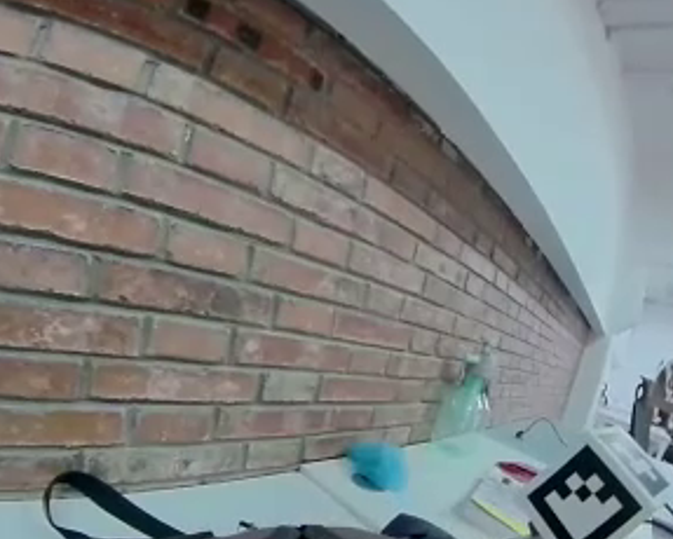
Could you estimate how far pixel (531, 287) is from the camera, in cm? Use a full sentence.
The distance from the camera to pixel (531, 287) is 128.8 centimetres.
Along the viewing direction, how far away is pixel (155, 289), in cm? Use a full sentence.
The range from the camera to pixel (155, 289) is 38.3 centimetres.
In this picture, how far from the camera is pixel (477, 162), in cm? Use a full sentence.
Along the camera's viewing axis, pixel (477, 162) is 75.7 centimetres out.
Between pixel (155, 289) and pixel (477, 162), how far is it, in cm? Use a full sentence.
The actual distance between pixel (477, 162) and pixel (155, 289) is close to 67.9 centimetres.
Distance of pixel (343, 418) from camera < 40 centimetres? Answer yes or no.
no
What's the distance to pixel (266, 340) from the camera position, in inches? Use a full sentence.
Pixel (266, 340) is at a depth of 19.5 inches.
